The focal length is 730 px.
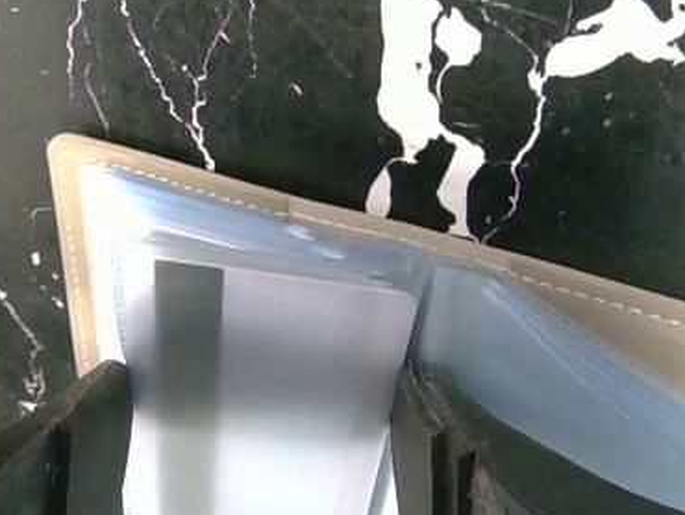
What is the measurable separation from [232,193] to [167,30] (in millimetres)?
34

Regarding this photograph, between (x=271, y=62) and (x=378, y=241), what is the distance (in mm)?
39

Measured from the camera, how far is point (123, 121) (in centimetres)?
15.4

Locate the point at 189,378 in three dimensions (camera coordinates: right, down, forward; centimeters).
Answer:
(-3.3, 2.6, 15.4)

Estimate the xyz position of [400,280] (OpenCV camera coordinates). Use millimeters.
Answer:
(11, 4, 139)

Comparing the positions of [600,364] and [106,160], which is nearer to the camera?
[600,364]

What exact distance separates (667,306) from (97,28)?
119 mm

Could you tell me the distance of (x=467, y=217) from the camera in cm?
13.3

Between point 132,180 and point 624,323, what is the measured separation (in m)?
0.103

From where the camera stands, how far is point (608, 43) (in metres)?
0.111

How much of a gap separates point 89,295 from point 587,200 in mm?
121

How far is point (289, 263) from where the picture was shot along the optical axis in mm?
142

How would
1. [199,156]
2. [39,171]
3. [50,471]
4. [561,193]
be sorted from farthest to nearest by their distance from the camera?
[39,171], [199,156], [561,193], [50,471]

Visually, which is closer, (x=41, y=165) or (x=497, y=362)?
(x=497, y=362)

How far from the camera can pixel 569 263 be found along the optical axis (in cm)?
12.9

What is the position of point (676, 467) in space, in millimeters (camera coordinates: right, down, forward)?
(62, 39, 136)

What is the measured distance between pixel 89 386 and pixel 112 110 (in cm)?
6.2

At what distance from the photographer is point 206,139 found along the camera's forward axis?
14.7 centimetres

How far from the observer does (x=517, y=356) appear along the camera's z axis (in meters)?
0.137

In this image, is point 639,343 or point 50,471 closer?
point 50,471

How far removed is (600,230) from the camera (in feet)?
0.407

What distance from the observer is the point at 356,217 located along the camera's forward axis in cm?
14.1

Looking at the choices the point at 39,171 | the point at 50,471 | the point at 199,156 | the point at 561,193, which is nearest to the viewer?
the point at 50,471
